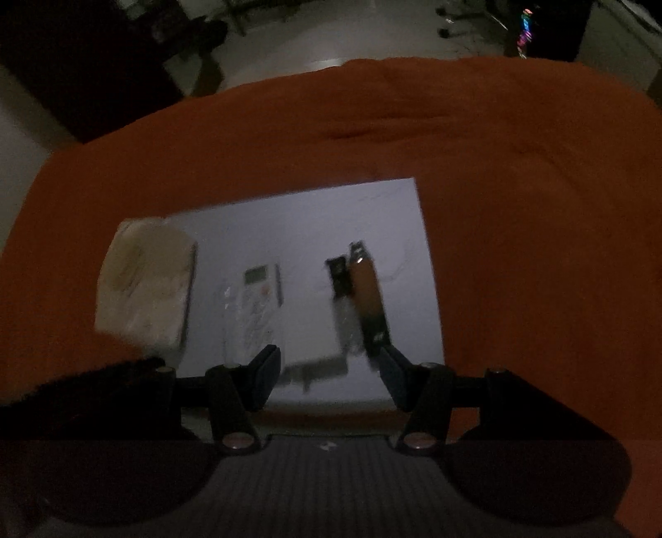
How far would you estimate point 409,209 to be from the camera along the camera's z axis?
0.33 metres

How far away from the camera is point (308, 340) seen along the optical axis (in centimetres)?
28.9

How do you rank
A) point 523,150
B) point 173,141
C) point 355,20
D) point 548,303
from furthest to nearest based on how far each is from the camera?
point 355,20
point 173,141
point 523,150
point 548,303

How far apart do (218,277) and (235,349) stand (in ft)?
0.29

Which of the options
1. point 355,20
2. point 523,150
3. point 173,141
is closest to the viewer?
point 523,150

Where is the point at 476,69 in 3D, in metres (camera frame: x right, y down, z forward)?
(0.240, -0.363, 0.395)

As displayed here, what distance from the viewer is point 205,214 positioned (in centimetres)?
38.4

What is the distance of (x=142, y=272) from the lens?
0.29m

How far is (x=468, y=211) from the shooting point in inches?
13.02

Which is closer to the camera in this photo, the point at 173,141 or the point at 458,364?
the point at 458,364

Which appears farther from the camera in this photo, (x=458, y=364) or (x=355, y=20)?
(x=355, y=20)

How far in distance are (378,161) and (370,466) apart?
384mm

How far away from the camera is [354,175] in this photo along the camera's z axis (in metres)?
0.38

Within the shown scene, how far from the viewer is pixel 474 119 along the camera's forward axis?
368mm

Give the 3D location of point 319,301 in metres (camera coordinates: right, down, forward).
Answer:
(-0.016, 0.020, 0.303)

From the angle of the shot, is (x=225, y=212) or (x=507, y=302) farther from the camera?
(x=225, y=212)

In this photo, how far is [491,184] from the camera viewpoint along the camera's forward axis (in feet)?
1.10

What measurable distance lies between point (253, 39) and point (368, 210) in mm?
2104

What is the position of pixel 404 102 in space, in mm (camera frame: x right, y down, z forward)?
(104, -269, 401)

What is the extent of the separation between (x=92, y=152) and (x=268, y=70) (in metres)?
1.12

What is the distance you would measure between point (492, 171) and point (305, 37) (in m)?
1.73

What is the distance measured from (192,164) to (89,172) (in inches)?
16.72

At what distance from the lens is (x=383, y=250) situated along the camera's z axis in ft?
1.02
